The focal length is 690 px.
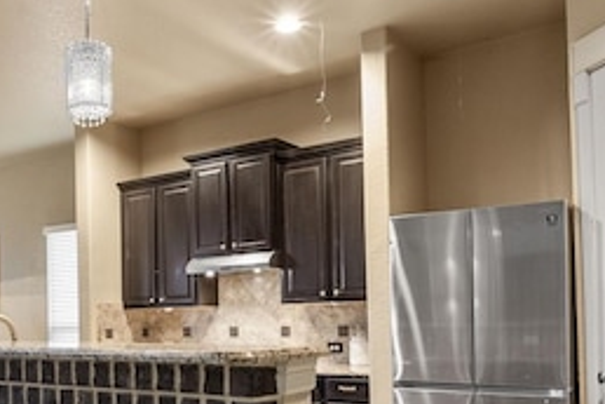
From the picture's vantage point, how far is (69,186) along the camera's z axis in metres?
6.61

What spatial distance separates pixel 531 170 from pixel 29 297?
4745 millimetres

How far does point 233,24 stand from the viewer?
432 centimetres

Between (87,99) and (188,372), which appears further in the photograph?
(87,99)

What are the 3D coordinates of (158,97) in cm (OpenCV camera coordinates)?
(-116, -81, 548)

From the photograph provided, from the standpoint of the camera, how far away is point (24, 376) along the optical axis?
71.8 inches

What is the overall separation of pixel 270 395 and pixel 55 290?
18.3 feet

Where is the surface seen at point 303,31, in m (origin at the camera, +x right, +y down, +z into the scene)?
(-0.04, -1.01, 4.51)

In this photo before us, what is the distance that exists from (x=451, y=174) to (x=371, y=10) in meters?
1.24

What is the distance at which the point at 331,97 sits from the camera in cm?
537

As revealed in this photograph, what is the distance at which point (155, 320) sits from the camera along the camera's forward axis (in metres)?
5.82

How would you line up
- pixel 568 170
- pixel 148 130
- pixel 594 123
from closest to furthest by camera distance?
pixel 594 123
pixel 568 170
pixel 148 130

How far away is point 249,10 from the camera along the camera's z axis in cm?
415

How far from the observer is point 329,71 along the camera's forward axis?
5246 mm

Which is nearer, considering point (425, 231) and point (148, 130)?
point (425, 231)

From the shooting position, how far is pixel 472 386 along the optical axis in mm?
3823

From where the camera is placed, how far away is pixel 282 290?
5.00 m

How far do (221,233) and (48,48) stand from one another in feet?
5.86

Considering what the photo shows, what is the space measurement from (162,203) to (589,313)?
3224 mm

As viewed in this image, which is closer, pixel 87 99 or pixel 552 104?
pixel 87 99

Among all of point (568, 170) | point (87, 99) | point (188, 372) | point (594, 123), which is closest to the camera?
point (188, 372)

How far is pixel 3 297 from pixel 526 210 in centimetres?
537

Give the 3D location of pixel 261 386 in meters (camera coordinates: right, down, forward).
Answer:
(-0.09, 0.41, 1.48)
